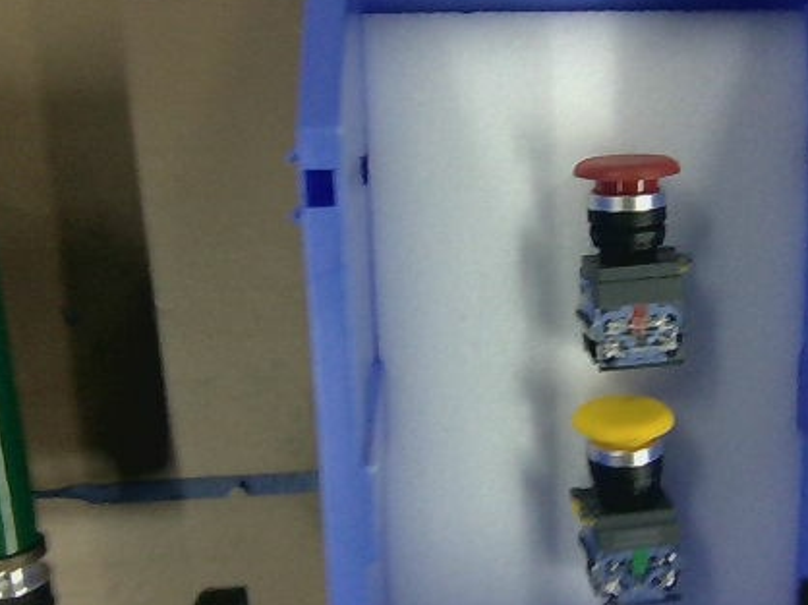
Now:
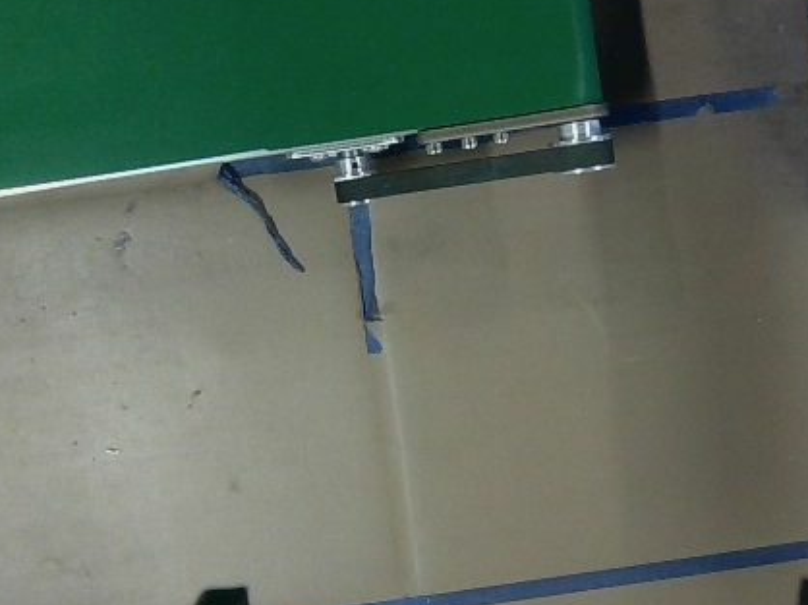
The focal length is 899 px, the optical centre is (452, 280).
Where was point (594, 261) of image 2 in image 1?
out of view
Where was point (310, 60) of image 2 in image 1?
out of view
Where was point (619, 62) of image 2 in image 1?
[138, 435]
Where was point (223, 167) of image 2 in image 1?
out of view
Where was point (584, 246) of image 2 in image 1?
out of view
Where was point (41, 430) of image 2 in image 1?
out of view
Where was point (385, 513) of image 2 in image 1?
out of view
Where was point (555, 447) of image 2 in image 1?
out of view
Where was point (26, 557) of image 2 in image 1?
out of view
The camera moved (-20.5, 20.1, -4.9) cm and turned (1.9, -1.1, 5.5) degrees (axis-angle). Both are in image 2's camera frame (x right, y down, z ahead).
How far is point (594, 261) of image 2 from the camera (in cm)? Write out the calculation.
In image 1: out of view, so can't triangulate
Estimated depth: about 45.7 cm
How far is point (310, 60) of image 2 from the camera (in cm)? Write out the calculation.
In image 1: out of view, so can't triangulate
Estimated depth: about 36.9 cm
